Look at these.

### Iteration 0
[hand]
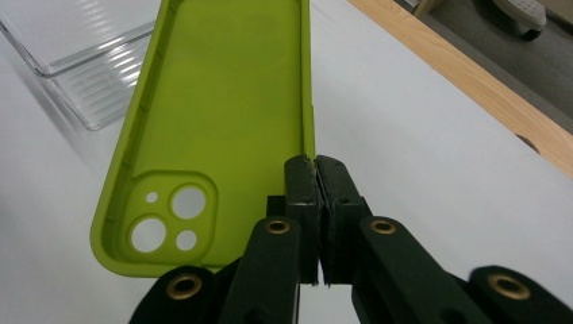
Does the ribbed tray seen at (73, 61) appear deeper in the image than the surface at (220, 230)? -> Yes
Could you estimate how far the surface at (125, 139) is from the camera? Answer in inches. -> Roughly 3.9 inches
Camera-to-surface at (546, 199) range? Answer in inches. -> Roughly 12.2 inches
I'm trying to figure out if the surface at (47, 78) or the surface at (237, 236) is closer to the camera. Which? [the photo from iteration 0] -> The surface at (237, 236)

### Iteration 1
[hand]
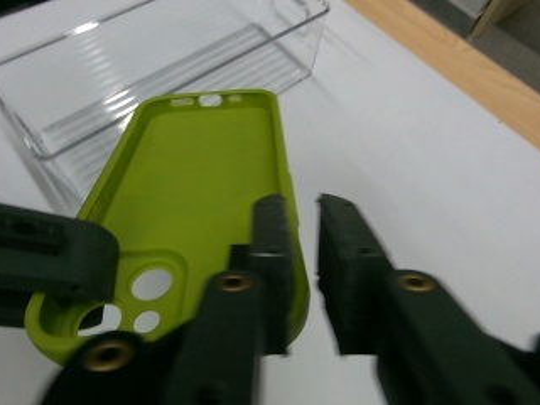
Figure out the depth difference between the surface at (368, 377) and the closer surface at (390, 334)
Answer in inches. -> Roughly 7.4 inches
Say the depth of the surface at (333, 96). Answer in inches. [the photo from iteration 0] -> Roughly 12.9 inches
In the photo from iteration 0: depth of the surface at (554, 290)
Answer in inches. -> Roughly 10.5 inches

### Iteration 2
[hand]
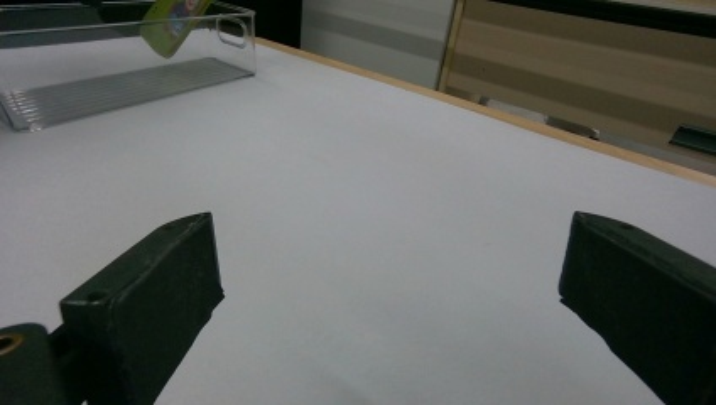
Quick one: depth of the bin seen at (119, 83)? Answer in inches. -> Roughly 14.3 inches
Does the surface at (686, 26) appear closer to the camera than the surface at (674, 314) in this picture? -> No
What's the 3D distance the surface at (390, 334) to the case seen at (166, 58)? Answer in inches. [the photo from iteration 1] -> Roughly 14.7 inches
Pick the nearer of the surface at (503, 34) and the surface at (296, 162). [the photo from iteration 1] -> The surface at (296, 162)

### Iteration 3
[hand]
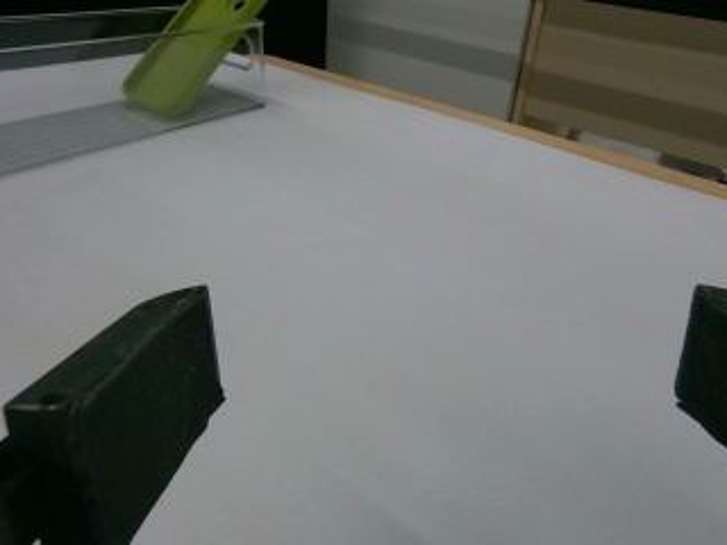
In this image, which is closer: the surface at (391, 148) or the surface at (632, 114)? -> The surface at (391, 148)
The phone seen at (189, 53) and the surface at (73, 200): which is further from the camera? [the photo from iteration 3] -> The phone seen at (189, 53)
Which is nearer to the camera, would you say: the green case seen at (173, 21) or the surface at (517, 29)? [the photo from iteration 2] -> The green case seen at (173, 21)
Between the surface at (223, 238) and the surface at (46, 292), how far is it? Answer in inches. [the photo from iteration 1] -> Roughly 1.9 inches
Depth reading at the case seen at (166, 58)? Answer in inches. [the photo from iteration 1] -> Roughly 14.6 inches
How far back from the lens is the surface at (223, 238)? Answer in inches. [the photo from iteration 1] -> Roughly 4.2 inches
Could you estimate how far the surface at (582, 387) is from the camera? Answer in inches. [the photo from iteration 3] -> Roughly 7.9 inches
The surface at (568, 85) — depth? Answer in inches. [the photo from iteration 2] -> Roughly 50.2 inches
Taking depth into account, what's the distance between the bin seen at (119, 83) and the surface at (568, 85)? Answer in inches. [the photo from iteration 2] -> Roughly 53.9 inches
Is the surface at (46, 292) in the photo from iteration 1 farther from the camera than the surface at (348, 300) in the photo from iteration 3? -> No
